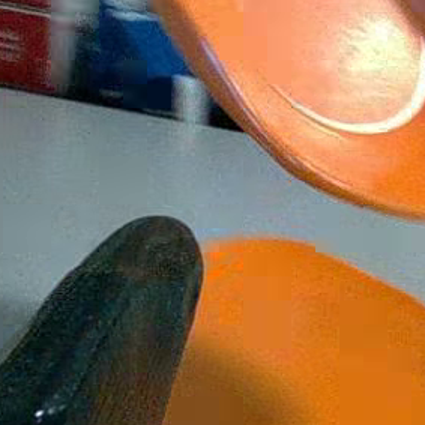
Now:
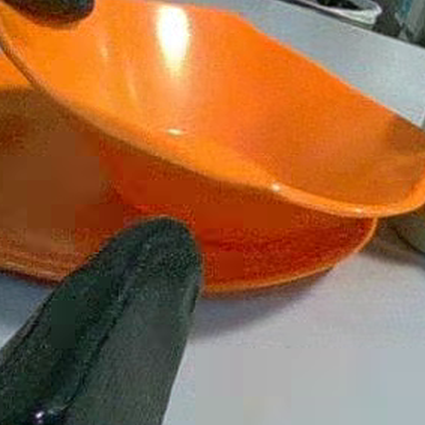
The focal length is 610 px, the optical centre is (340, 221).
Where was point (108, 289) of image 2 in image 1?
on the gripper
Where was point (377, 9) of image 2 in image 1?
out of view
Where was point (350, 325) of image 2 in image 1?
out of view
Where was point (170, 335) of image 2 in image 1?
on the gripper
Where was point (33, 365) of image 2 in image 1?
on the gripper
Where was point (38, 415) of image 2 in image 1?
on the gripper
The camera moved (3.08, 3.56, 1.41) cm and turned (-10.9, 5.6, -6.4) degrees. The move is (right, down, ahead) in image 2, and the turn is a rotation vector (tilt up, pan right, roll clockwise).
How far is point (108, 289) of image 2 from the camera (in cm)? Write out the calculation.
Match in image 1: it moves with the camera, so can't triangulate
Estimated depth ≈ 7.2 cm
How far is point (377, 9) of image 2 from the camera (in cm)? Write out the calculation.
Match in image 1: out of view, so can't triangulate
Estimated depth ≈ 81.2 cm
